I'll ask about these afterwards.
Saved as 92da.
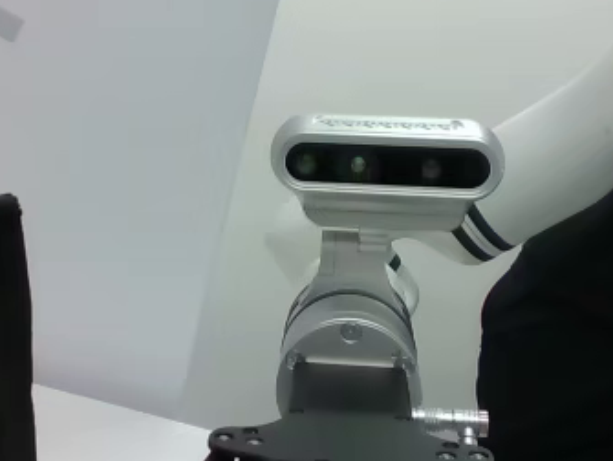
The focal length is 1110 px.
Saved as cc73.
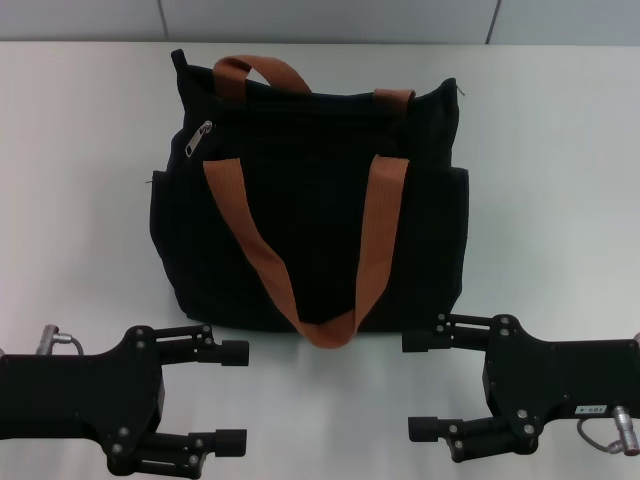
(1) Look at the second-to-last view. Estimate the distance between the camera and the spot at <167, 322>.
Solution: The spot at <167, 322> sits 36.9 inches from the camera.
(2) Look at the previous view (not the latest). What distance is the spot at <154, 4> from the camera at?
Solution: The depth of the spot at <154, 4> is 34.8 inches.
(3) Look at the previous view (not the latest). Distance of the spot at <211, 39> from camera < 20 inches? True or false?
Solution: False
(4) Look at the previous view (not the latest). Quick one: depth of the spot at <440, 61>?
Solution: The distance between the lens and the spot at <440, 61> is 71.5 inches.
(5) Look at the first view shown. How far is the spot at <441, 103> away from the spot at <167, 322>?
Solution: From the spot at <441, 103> to the spot at <167, 322> it is 39.2 inches.
